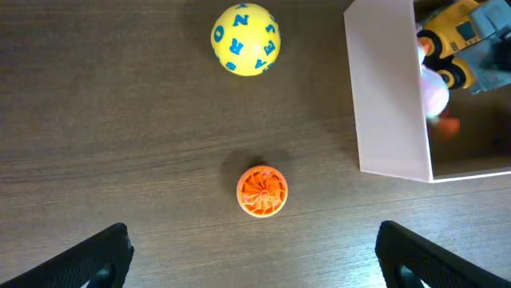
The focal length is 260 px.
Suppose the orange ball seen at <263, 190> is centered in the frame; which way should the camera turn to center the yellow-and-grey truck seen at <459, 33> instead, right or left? right
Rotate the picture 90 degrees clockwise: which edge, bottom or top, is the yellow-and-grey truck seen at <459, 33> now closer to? bottom
